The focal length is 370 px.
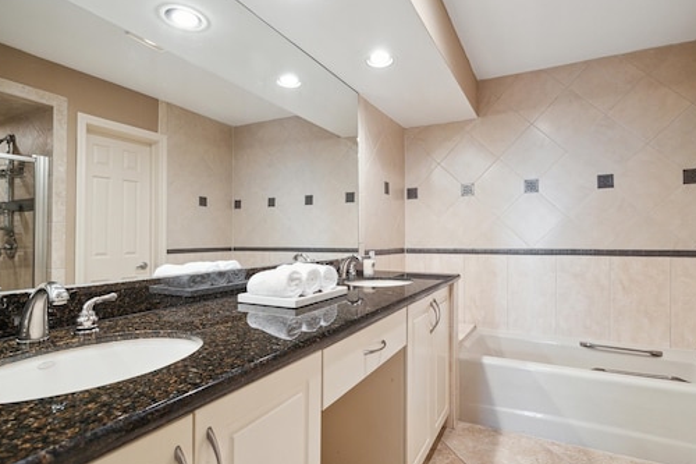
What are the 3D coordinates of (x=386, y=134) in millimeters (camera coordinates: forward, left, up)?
(2697, -285, 708)

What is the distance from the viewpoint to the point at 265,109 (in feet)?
5.34

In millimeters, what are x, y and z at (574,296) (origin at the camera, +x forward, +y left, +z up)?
(2418, -1537, -438)

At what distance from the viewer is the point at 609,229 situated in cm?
234

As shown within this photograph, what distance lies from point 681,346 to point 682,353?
0.20 ft

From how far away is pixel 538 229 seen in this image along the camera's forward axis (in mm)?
2530

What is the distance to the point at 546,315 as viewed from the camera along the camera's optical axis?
98.1 inches

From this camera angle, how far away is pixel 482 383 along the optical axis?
210 centimetres

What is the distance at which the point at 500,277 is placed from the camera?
2.64 meters

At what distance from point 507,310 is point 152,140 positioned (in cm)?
244

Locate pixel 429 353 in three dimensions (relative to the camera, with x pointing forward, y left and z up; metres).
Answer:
(1.70, -0.39, -0.58)

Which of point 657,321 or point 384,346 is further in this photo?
point 657,321

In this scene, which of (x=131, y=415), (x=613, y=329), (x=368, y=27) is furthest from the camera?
(x=613, y=329)

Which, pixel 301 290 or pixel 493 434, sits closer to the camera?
pixel 301 290

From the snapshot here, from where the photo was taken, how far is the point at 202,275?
4.47 feet

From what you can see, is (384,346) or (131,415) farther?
(384,346)

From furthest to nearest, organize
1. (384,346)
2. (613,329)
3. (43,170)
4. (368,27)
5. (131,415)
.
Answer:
(613,329) → (368,27) → (384,346) → (43,170) → (131,415)

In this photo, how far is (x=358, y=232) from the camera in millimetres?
2235

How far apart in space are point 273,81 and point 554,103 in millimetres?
1959

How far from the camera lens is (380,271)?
2.52 metres

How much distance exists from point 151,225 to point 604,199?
2.60 metres

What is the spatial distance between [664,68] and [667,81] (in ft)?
0.27

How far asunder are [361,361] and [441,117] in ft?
7.16
